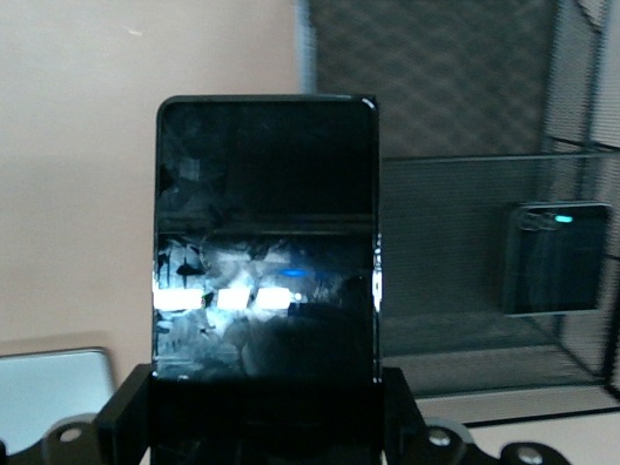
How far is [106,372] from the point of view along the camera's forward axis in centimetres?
45.6

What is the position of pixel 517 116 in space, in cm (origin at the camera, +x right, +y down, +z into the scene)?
(19.8, -11.1, 43.3)

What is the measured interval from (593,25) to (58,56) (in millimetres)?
448

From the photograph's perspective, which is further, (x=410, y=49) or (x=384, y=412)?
(x=410, y=49)

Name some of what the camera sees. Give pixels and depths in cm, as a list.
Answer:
- long slim black slab phone (267, 241): 14.3 cm

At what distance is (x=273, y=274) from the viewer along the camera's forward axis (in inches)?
5.61

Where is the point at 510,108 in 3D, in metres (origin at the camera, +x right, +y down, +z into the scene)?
(0.190, -0.118, 0.430)

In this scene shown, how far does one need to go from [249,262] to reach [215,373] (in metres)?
0.04

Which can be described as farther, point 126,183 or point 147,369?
point 126,183

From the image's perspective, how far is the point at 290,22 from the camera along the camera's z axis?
38.8 cm

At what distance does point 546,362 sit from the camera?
0.41 meters

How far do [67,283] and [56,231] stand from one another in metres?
0.05

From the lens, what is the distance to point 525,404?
1.156 feet

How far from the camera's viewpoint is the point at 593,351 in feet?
1.26

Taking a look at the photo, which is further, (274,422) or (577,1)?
(577,1)

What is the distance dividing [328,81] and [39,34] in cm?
24.8

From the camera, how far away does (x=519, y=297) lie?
32.7 cm

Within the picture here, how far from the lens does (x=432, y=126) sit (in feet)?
1.40
